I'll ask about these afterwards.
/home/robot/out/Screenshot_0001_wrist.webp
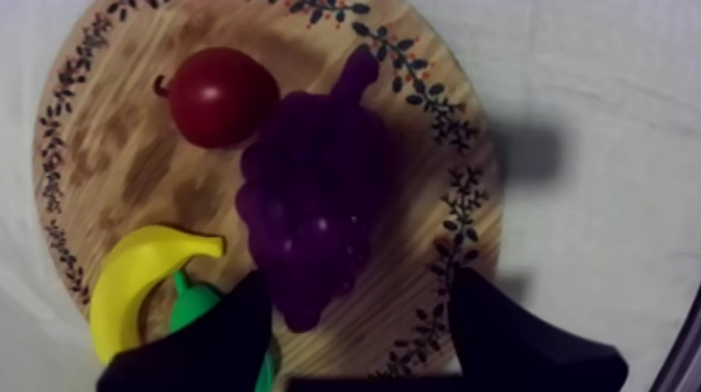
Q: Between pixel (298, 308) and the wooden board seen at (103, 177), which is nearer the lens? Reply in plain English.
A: In this photo, of the wooden board seen at (103, 177) and pixel (298, 308), the one closer to the camera is pixel (298, 308).
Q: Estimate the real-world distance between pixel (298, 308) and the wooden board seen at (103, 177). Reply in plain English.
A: The distance of pixel (298, 308) from the wooden board seen at (103, 177) is about 168 millimeters.
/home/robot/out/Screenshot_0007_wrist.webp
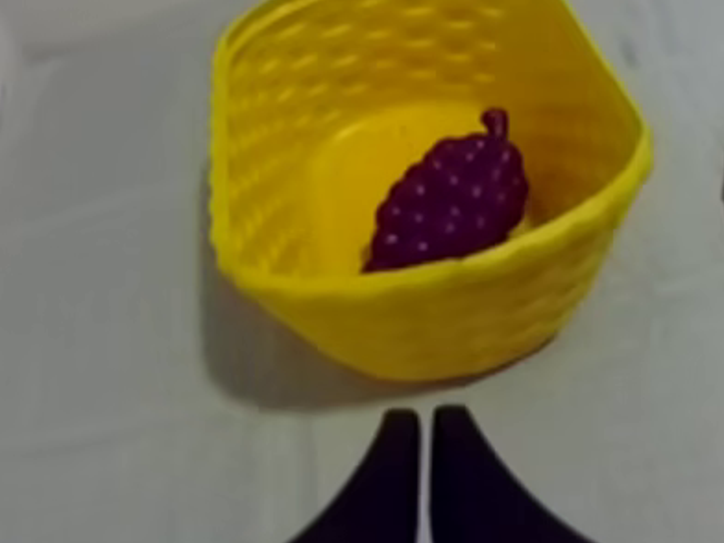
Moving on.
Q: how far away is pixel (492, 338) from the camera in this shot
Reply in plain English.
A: Relative to the camera, pixel (492, 338) sits at a depth of 315 millimeters.
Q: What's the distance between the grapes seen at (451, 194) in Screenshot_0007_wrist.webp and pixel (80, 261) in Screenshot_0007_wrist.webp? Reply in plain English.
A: From the grapes seen at (451, 194) in Screenshot_0007_wrist.webp to pixel (80, 261) in Screenshot_0007_wrist.webp it is 265 millimeters.
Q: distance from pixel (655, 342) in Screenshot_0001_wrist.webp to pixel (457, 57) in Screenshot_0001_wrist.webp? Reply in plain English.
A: Straight-line distance, pixel (655, 342) in Screenshot_0001_wrist.webp to pixel (457, 57) in Screenshot_0001_wrist.webp: 238 millimeters.
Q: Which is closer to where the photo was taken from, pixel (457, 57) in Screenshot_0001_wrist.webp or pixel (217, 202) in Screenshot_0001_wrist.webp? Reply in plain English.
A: Comparing how far pixel (457, 57) in Screenshot_0001_wrist.webp and pixel (217, 202) in Screenshot_0001_wrist.webp are from the camera, the nearer is pixel (457, 57) in Screenshot_0001_wrist.webp.
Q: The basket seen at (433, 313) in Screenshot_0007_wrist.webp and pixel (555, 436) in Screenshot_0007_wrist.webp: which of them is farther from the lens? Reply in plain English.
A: Between the basket seen at (433, 313) in Screenshot_0007_wrist.webp and pixel (555, 436) in Screenshot_0007_wrist.webp, the object deeper in the scene is pixel (555, 436) in Screenshot_0007_wrist.webp.
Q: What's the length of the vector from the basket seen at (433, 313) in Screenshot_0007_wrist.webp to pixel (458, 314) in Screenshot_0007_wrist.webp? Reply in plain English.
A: A straight line from the basket seen at (433, 313) in Screenshot_0007_wrist.webp to pixel (458, 314) in Screenshot_0007_wrist.webp would be 12 millimeters long.
